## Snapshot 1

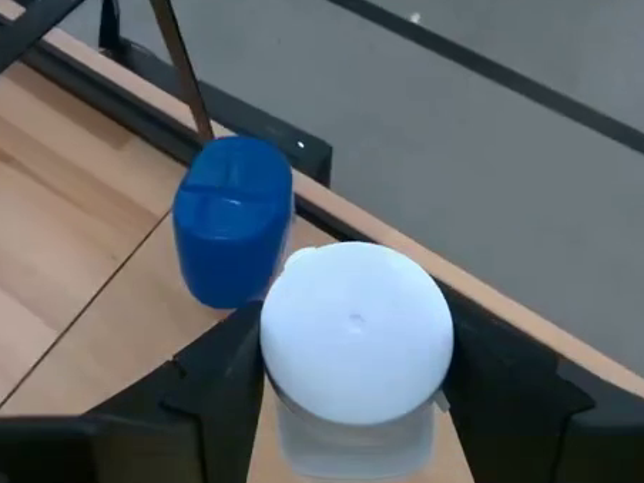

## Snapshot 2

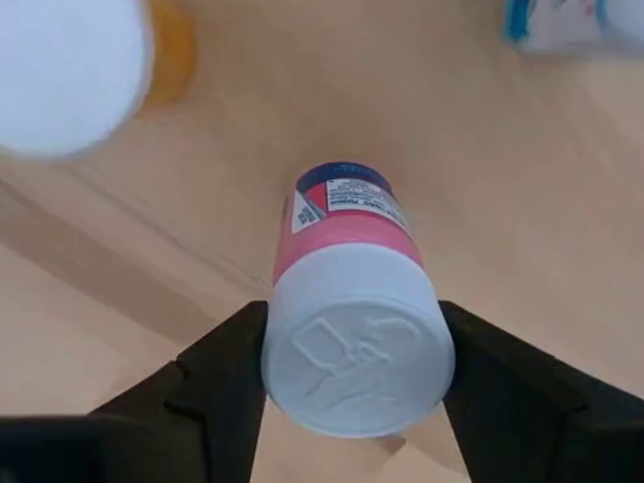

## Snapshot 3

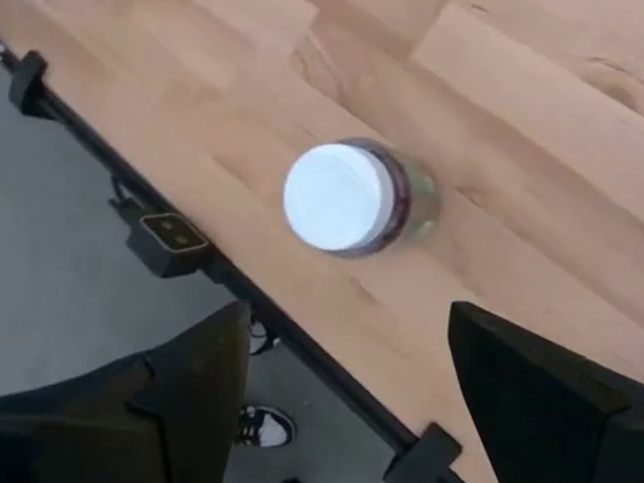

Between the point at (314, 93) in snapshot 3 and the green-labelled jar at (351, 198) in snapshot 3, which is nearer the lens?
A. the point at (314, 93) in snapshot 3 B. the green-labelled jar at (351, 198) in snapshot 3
B. the green-labelled jar at (351, 198) in snapshot 3
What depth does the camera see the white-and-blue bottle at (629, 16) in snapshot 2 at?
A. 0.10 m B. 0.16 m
A. 0.10 m
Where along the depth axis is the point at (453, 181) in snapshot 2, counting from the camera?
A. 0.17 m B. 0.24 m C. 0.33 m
A. 0.17 m
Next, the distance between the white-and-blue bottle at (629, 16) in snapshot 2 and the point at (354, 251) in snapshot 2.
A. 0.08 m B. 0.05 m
A. 0.08 m
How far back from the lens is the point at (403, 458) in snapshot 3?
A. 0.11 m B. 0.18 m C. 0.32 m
C. 0.32 m
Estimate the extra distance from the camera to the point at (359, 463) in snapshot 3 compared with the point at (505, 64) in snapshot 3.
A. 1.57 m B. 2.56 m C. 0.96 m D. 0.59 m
C. 0.96 m
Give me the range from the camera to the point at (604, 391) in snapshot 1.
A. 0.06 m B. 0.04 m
A. 0.06 m
